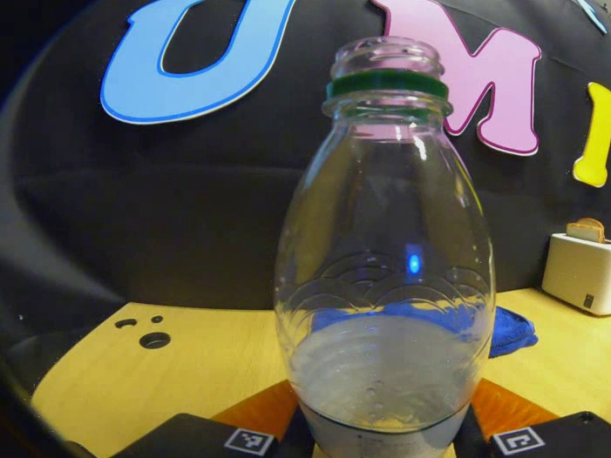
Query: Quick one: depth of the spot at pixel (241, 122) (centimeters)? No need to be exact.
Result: Roughly 37cm.
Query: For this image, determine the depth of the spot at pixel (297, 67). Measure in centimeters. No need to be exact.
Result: I'd say 35cm.
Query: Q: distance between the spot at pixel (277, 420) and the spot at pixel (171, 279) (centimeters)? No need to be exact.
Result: Looks like 41cm.
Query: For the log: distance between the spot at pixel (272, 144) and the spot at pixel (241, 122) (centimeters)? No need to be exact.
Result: Around 6cm.
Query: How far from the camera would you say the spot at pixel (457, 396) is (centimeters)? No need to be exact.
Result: Looks like 6cm.
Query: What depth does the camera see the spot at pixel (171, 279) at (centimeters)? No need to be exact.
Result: The camera is 43cm from the spot at pixel (171, 279).
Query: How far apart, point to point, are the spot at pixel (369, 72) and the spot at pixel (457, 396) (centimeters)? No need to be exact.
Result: About 11cm, straight-line.
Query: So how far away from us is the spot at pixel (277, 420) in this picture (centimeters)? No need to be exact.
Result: Close to 8cm.
